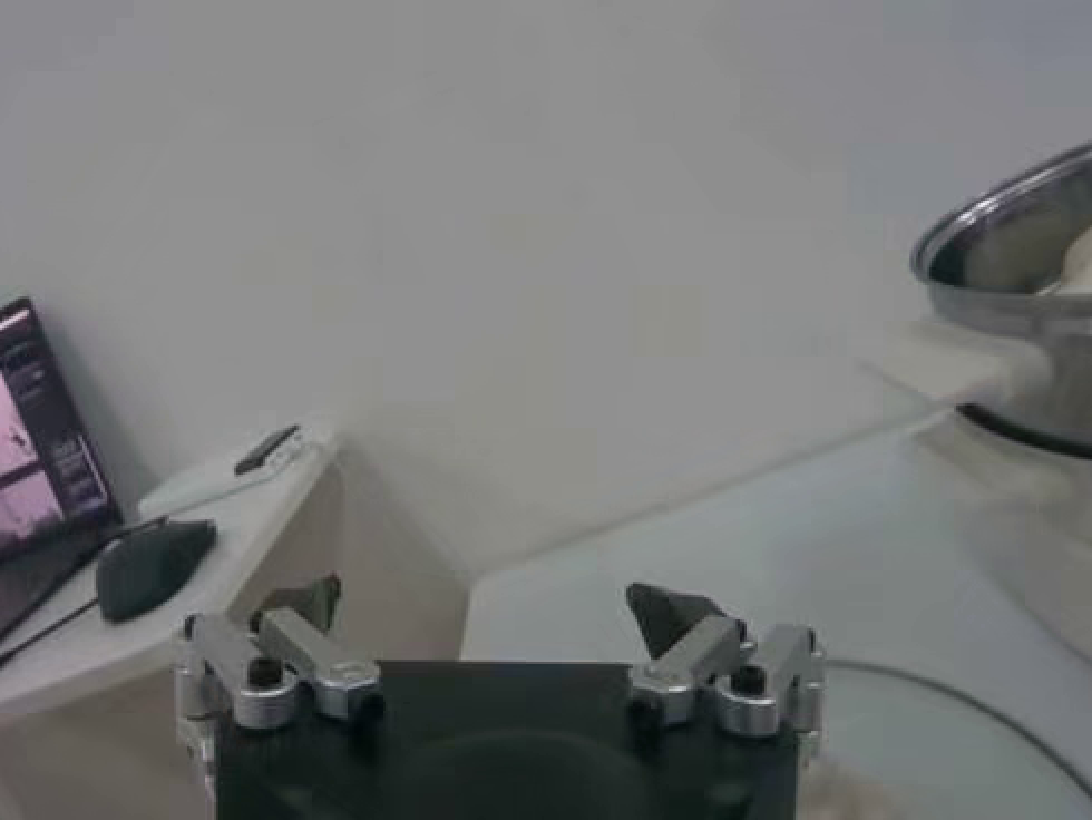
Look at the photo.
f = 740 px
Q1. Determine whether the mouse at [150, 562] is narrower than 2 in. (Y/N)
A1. N

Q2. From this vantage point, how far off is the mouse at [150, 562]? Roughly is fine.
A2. 49 cm

